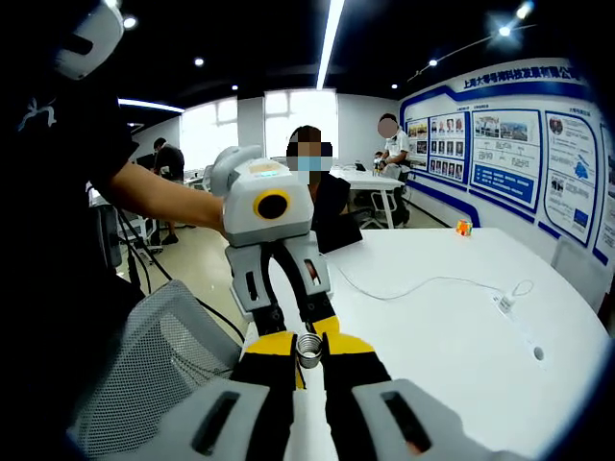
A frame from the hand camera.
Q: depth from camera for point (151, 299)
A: 19.6 centimetres
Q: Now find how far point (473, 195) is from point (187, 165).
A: 598.4 centimetres
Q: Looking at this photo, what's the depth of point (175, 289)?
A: 23.2 centimetres
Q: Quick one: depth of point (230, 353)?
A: 28.1 centimetres
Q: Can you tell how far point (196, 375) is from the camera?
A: 21.6 centimetres
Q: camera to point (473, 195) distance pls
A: 204.5 centimetres
